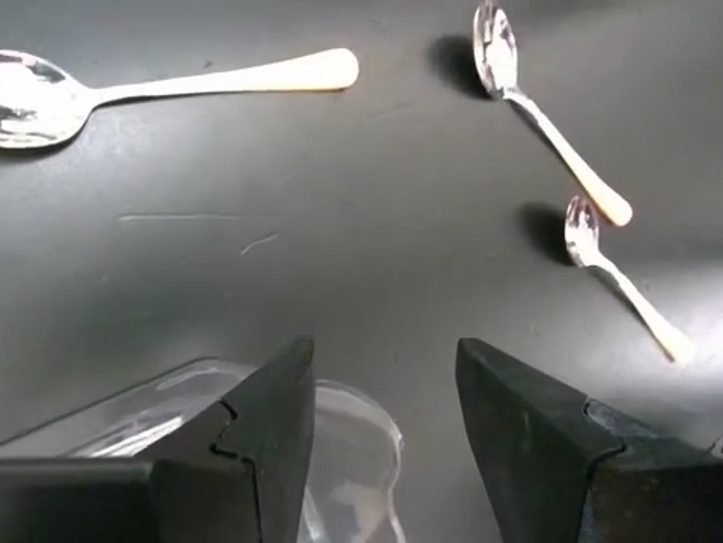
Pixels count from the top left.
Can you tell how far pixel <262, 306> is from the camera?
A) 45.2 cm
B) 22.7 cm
B
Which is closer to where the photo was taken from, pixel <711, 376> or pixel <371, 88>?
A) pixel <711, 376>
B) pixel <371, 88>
B
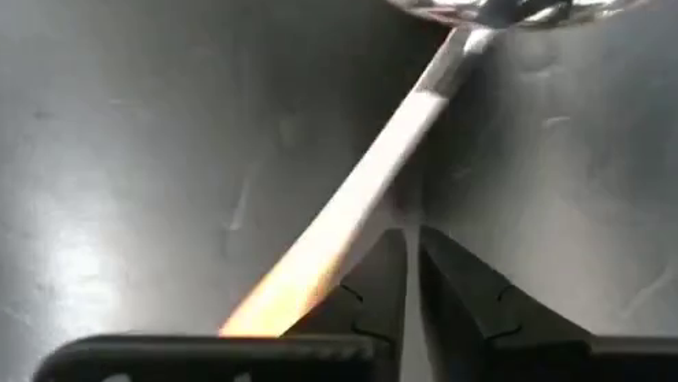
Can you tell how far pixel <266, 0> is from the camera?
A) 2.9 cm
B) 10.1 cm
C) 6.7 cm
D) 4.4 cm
B
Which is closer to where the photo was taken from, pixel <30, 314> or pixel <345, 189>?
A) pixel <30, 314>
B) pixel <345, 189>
B
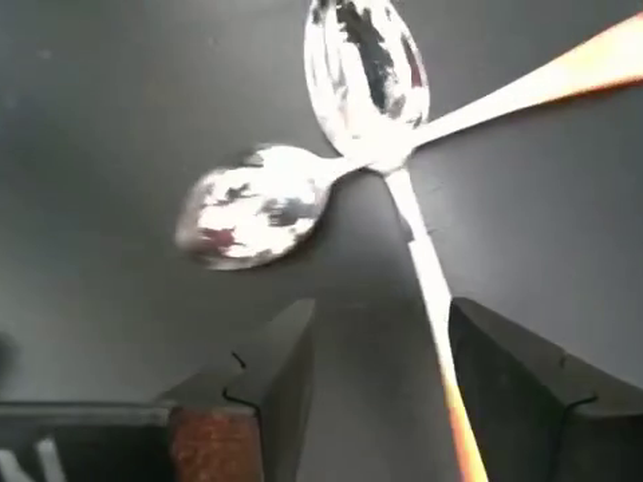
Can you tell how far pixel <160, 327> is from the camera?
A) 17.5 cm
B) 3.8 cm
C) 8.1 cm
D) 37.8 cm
A
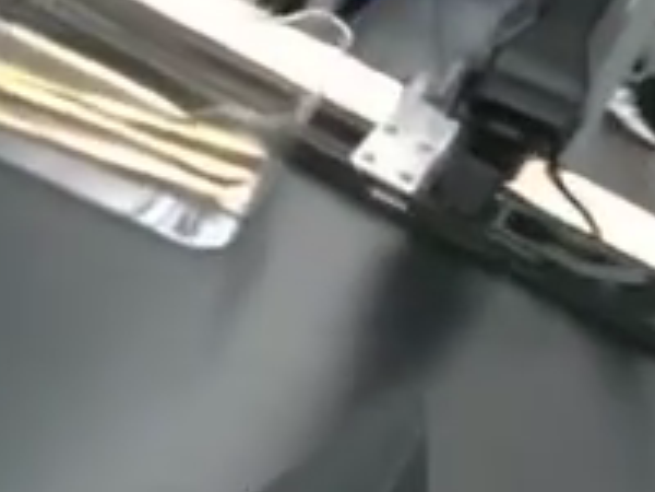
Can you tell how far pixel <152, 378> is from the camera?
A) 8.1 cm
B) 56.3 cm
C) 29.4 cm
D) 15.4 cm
B
